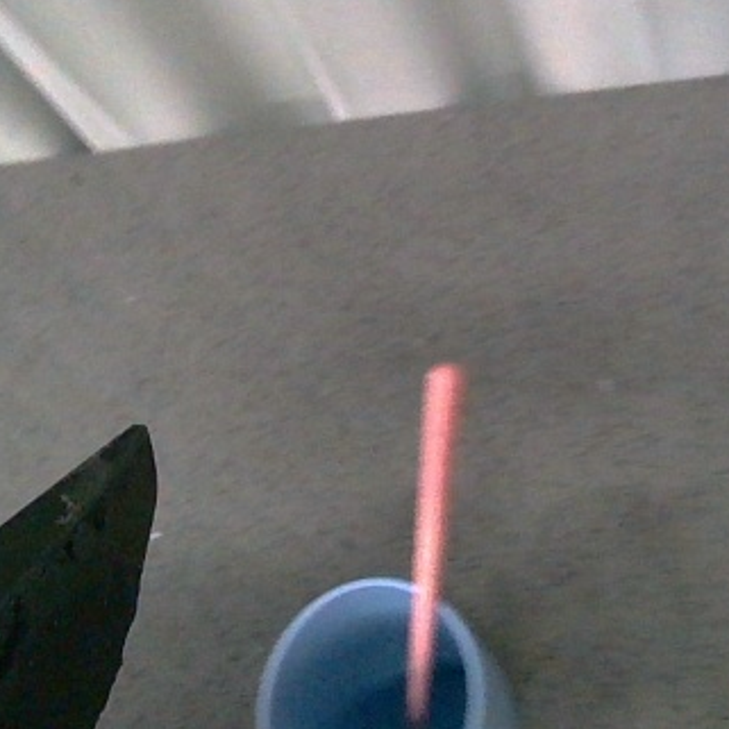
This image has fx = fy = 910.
Question: Does the pink chopstick appear on the left or right relative to the tool tip?
Answer: left

Question: What move in the plane perpendicular to the gripper's axis makes the tool tip face the cup head-on?
Answer: 46 millimetres to the left, 238 millimetres down

Question: Up or down, in the image from the gripper's camera, to point the fingers at the pink chopstick?
Answer: down

Question: How far ahead along the tool axis is the cup from the TCP?
Answer: 134 millimetres

Question: How much farther forward along the tool axis is the pink chopstick than the fingertips?
Answer: 127 millimetres

